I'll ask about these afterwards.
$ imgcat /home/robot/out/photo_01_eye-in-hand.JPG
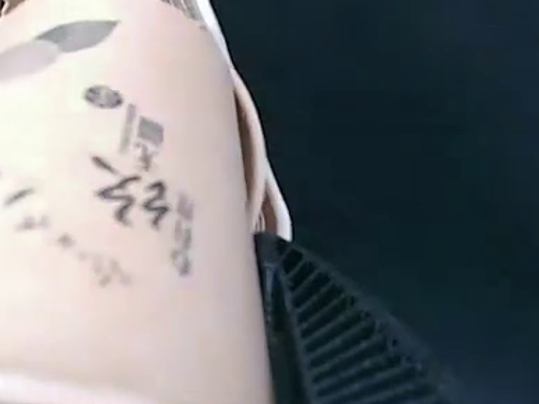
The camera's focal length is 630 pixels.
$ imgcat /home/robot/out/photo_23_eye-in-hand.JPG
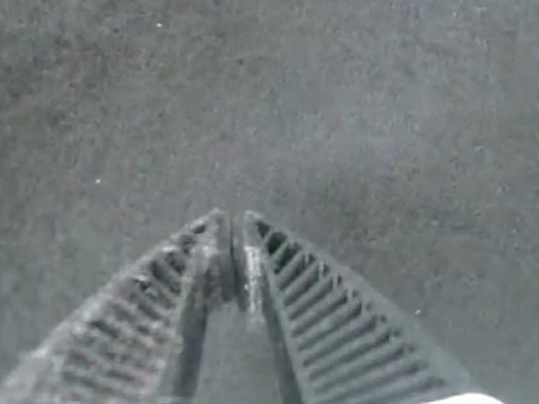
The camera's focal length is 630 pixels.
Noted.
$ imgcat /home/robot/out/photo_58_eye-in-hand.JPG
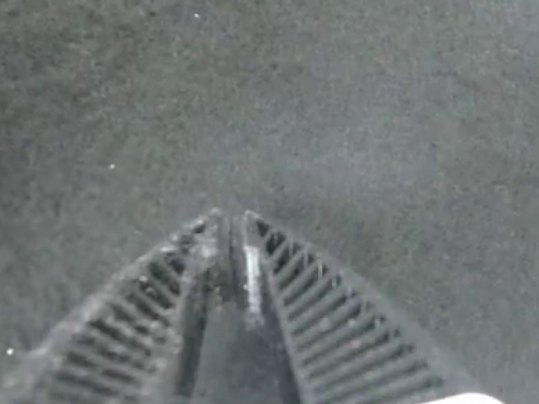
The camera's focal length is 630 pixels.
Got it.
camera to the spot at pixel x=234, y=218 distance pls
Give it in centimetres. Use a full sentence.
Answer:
The estimated depth of the spot at pixel x=234, y=218 from the camera is 15.4 centimetres.
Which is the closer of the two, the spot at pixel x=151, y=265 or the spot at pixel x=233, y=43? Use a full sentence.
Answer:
Weighing the spot at pixel x=151, y=265 against the spot at pixel x=233, y=43 for camera distance, the nearer is the spot at pixel x=151, y=265.
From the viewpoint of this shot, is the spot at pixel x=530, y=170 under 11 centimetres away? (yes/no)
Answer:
No
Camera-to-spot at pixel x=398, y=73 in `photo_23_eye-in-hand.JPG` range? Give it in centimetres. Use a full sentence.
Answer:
Along the camera's viewing axis, the spot at pixel x=398, y=73 in `photo_23_eye-in-hand.JPG` is 17.5 centimetres out.
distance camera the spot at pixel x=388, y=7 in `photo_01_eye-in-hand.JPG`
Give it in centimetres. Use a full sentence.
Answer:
The distance from the camera to the spot at pixel x=388, y=7 in `photo_01_eye-in-hand.JPG` is 31.4 centimetres.
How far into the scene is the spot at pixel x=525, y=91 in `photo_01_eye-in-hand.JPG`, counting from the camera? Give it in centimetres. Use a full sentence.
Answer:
Along the camera's viewing axis, the spot at pixel x=525, y=91 in `photo_01_eye-in-hand.JPG` is 32.1 centimetres out.
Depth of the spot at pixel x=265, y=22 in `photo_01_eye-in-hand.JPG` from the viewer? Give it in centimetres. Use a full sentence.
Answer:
The spot at pixel x=265, y=22 in `photo_01_eye-in-hand.JPG` sits 30.9 centimetres from the camera.
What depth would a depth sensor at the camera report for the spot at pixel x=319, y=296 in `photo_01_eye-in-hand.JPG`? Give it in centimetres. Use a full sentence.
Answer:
The distance from the camera to the spot at pixel x=319, y=296 in `photo_01_eye-in-hand.JPG` is 10.7 centimetres.
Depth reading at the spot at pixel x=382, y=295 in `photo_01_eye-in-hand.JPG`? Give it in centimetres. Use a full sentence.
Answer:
The camera sees the spot at pixel x=382, y=295 in `photo_01_eye-in-hand.JPG` at a depth of 31.8 centimetres.
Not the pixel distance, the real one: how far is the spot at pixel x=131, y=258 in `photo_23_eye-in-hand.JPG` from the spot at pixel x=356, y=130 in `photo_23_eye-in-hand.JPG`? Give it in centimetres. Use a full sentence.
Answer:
The real-world distance between the spot at pixel x=131, y=258 in `photo_23_eye-in-hand.JPG` and the spot at pixel x=356, y=130 in `photo_23_eye-in-hand.JPG` is approximately 6.9 centimetres.
